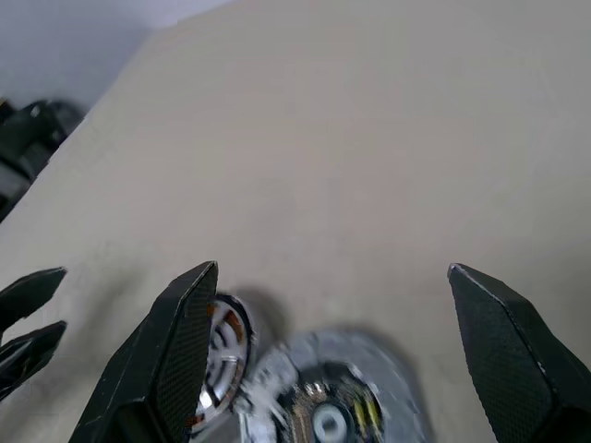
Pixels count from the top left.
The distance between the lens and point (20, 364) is 9.3 inches.
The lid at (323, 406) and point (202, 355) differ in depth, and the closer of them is point (202, 355).
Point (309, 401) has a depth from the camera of 6.8 inches.
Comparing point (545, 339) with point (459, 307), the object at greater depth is point (459, 307).
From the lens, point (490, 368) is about 3.2 inches away.
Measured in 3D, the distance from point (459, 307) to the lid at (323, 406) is 3.9 inches.
